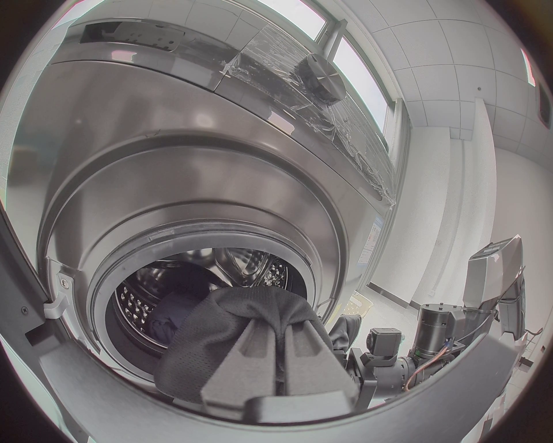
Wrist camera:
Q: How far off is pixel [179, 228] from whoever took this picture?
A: 4.0in
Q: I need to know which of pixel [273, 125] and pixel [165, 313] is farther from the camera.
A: pixel [165, 313]
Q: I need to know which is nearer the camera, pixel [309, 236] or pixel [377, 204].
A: pixel [309, 236]
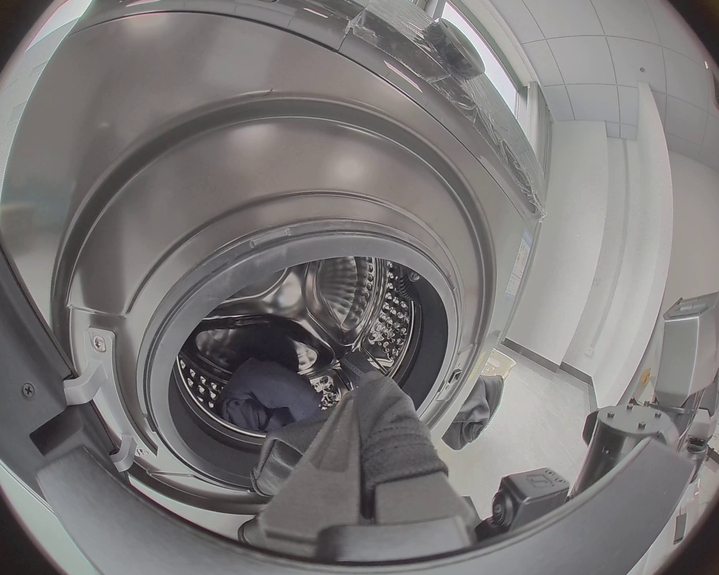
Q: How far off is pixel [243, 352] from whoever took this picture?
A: 16.2in
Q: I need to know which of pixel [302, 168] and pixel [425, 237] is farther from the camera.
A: pixel [425, 237]
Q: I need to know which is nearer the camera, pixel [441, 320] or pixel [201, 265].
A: pixel [201, 265]
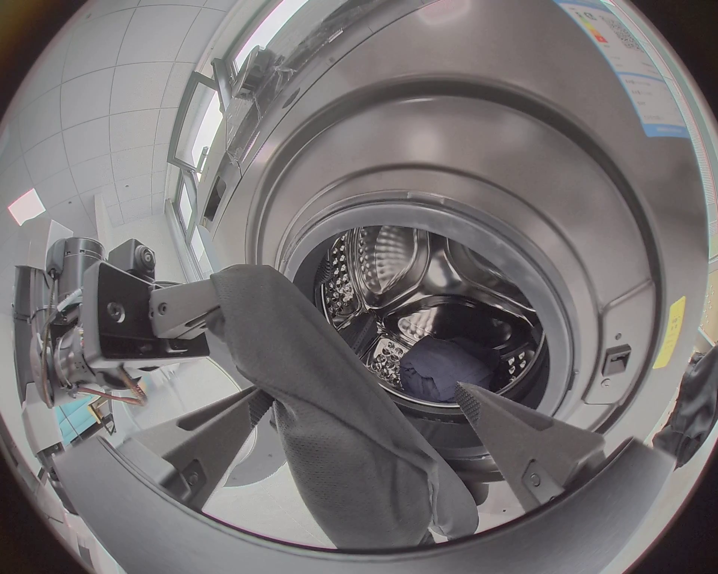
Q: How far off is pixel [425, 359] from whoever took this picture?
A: 13.1in
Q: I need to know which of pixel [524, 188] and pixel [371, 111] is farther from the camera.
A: pixel [371, 111]
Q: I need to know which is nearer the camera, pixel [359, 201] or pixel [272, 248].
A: pixel [359, 201]
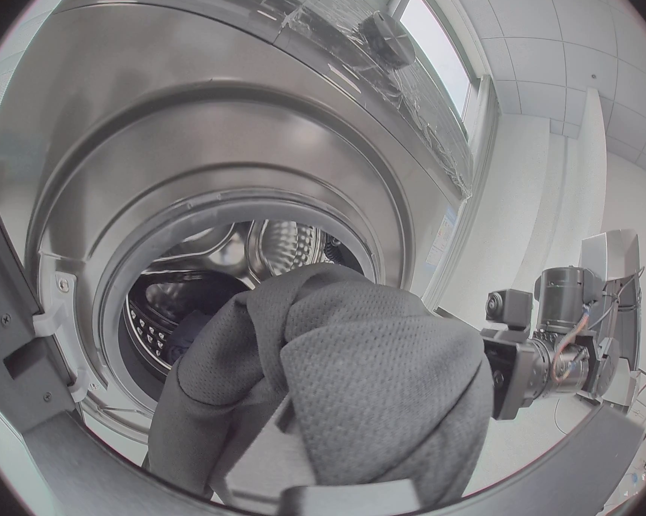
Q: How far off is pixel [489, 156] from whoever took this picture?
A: 61.3in
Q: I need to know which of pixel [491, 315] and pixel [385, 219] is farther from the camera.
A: pixel [385, 219]
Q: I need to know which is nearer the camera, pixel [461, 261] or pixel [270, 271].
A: pixel [270, 271]
